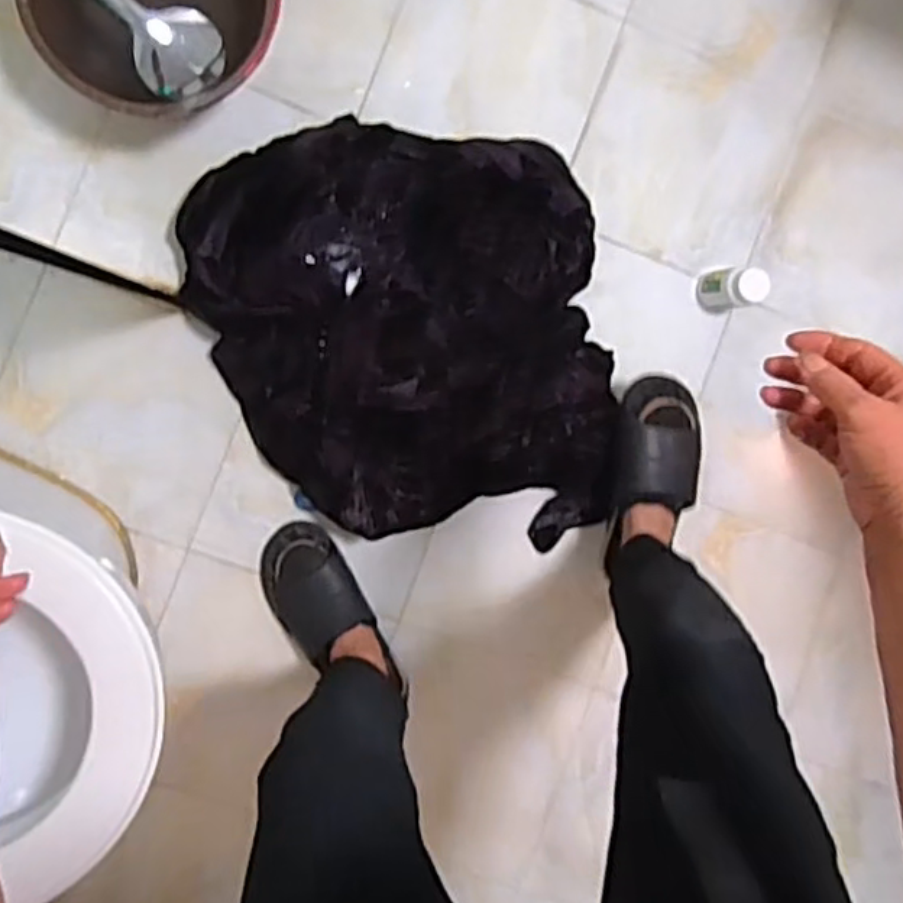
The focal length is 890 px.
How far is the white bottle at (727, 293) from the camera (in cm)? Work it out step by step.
Opposite edges: (694, 297), (770, 278)
Physical span ≈ 10.9 cm
Span in pixels = sqrt((770 - 694)^2 + (297 - 278)^2) = 78 px
Depth = focal length * physical span / span in pixels = 890 * 10.9 / 78 = 124.4 cm
